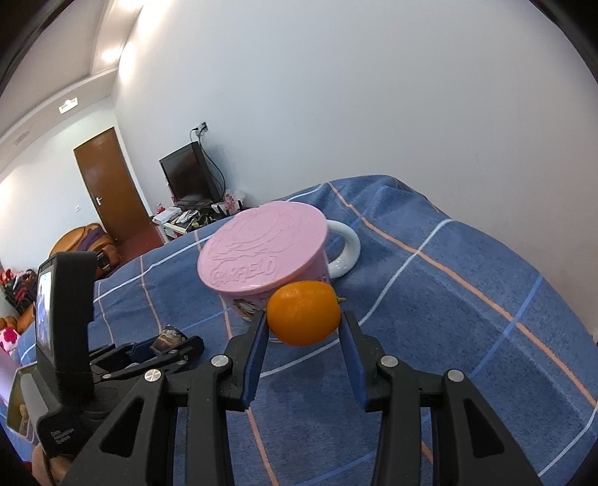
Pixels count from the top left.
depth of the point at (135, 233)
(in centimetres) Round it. 333 centimetres
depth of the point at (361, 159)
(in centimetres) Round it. 79 centimetres
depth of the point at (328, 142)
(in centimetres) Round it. 84 centimetres
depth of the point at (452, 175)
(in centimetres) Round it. 60 centimetres
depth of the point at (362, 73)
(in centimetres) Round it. 57 centimetres
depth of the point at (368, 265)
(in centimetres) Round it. 19 centimetres
